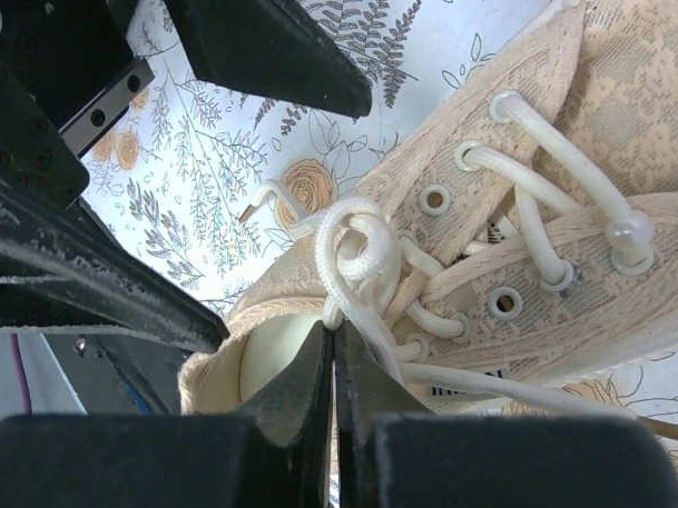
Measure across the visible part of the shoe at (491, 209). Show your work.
Physical span: about 9.0 cm
Edges: (489, 62), (495, 394)
Span in the image = sqrt((495 - 489)^2 + (394 - 62)^2) = 332 px
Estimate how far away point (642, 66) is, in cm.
12.2
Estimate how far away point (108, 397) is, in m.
0.35
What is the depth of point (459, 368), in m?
0.12
